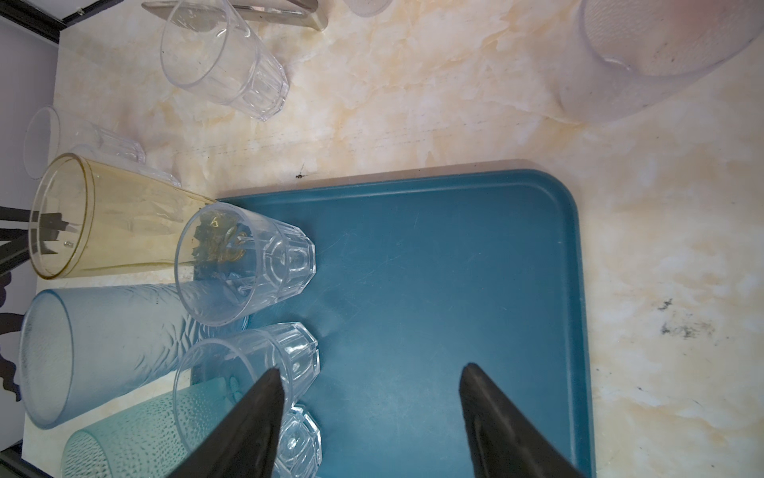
**Question:** Please say if the tray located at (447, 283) is on the left or right of the tool.
**Answer:** right

**Question:** would 300 mm of forward travel leave the gripper short of the tray
**Answer:** nope

